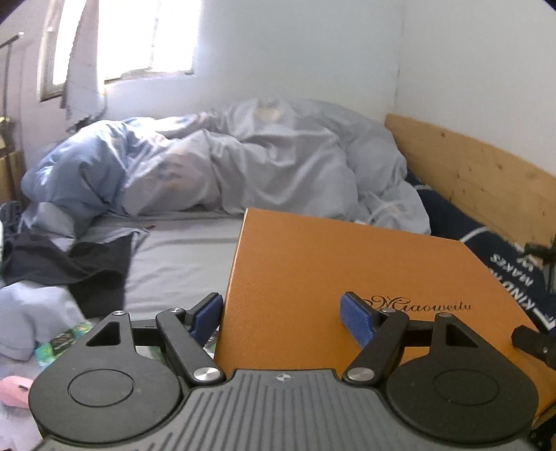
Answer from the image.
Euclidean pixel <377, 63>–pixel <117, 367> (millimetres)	1419
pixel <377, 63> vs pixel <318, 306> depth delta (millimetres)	891
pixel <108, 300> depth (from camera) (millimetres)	381
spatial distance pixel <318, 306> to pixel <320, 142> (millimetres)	728
